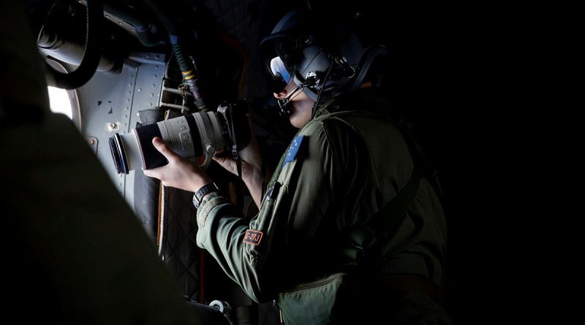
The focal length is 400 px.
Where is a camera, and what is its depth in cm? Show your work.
Position in the image: (183, 137)
Edge pixels: (112, 155), (246, 123)
Size in pixels = √((246 - 112)² + (155 - 123)²) = 138 px
True size ≈ 29.0 cm
Depth = focal length × true size / size in pixels = 400 × 29.0 / 138 = 84.1 cm
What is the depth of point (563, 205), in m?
1.082
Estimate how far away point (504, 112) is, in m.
1.132
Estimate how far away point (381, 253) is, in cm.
72.5
